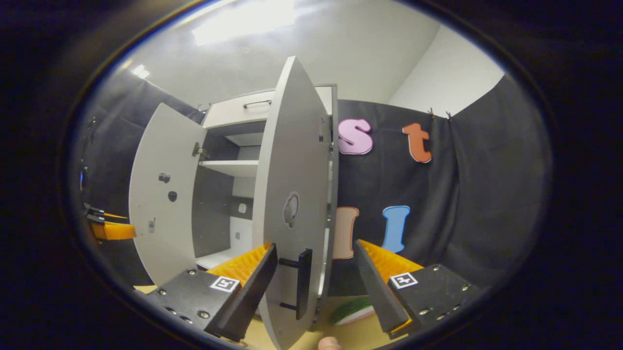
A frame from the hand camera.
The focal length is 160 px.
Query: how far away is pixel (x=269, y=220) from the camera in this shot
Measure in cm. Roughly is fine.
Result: roughly 15 centimetres
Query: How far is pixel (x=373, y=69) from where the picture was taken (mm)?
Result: roughly 1333 millimetres
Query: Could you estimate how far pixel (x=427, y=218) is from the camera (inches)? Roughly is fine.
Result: roughly 26 inches
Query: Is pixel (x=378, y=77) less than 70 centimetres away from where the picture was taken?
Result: no
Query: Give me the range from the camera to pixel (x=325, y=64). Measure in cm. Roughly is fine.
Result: roughly 136 centimetres
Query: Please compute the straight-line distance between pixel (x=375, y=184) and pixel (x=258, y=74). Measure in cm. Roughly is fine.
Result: roughly 173 centimetres
